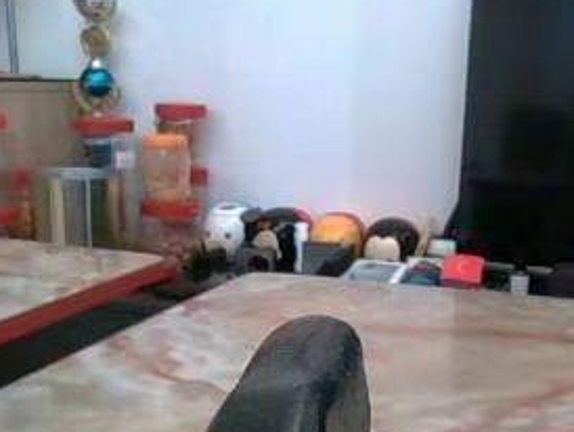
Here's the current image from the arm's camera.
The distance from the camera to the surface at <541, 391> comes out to 21 inches.
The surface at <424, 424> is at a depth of 19 inches.
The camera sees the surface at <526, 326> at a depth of 29 inches.
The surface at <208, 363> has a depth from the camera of 24 inches.
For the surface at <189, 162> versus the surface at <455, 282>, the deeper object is the surface at <189, 162>.
